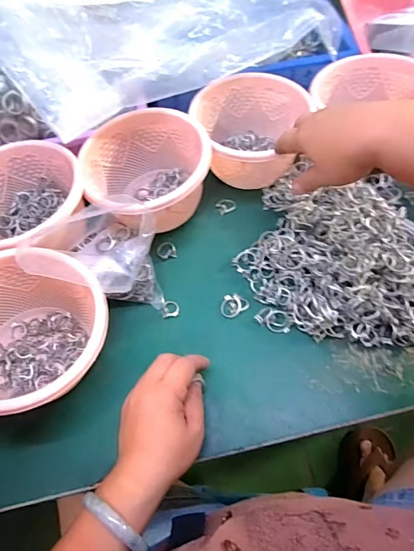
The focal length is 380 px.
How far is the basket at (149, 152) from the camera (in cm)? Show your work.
Endpoints: (78, 160), (211, 160)
Actual span ≈ 16.0 cm
Apparent span = 211 - 78 = 133 px
Distance = focal length · actual span / apparent span = 380 · 16.0 / 133 = 45.7 cm
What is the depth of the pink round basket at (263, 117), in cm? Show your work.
Endpoints: (188, 109), (316, 109)
Actual span ≈ 16.4 cm
Apparent span = 316 - 188 = 128 px
Distance = focal length · actual span / apparent span = 380 · 16.4 / 128 = 48.7 cm
